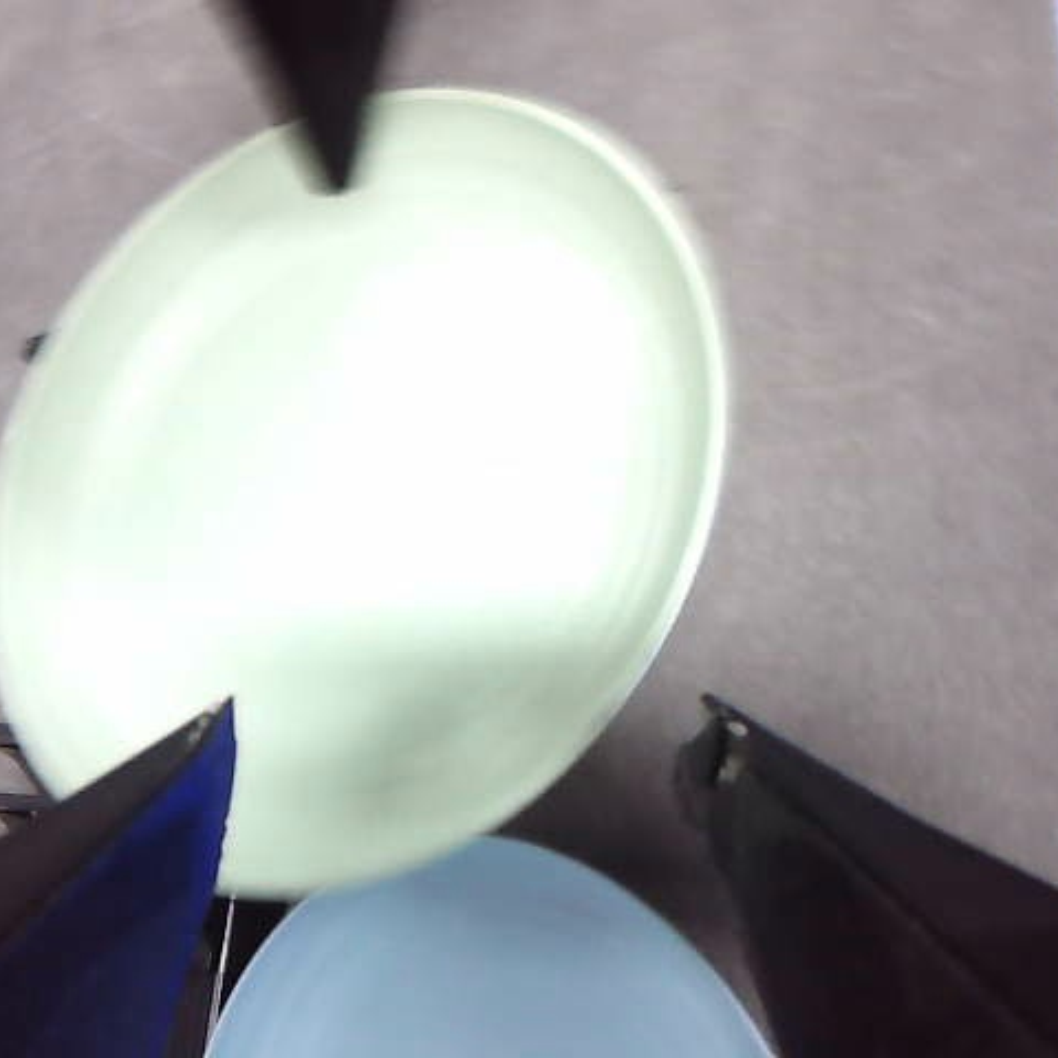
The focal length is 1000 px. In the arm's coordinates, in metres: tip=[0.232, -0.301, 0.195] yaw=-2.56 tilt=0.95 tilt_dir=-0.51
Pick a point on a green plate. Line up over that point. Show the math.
Green plate: at (364, 472)
Spot straight below the gripper: (837, 876)
Error right in the image ≈ -0.082 m
Error up in the image ≈ 0.101 m
Image right, in the arm's axes = (cos(yaw), sin(yaw)) = (cos(-2.56), sin(-2.56)) = (-0.836, -0.549)
Image up, in the arm's axes = (-sin(yaw), cos(yaw)) = (0.549, -0.836)
Move = error right * image right + error up * image up = -0.082 * (-0.836, -0.549) + 0.101 * (0.549, -0.836) = (0.124, -0.039) m
New position = tip + move = (0.232, -0.301) + (0.124, -0.039) = (0.356, -0.340) m
Distance to move = sqrt(0.124^2 + (-0.039)^2) = 0.130 m
Lined up to begin with (within 0.02 m)? 0.130 >= 0.02, so no
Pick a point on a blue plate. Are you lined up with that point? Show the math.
Blue plate: at (483, 959)
Spot straight below the gripper: (837, 876)
Error right in the image ≈ -0.110 m
Error up in the image ≈ -0.018 m
Image right, in the arm's axes = (cos(yaw), sin(yaw)) = (cos(-2.56), sin(-2.56)) = (-0.836, -0.549)
Image up, in the arm's axes = (-sin(yaw), cos(yaw)) = (0.549, -0.836)
Move = error right * image right + error up * image up = -0.110 * (-0.836, -0.549) + (-0.018) * (0.549, -0.836) = (0.082, 0.075) m
New position = tip + move = (0.232, -0.301) + (0.082, 0.075) = (0.314, -0.226) m
Distance to move = sqrt(0.082^2 + 0.075^2) = 0.111 m
Lined up (within 0.02 m)? 0.111 >= 0.02, so no
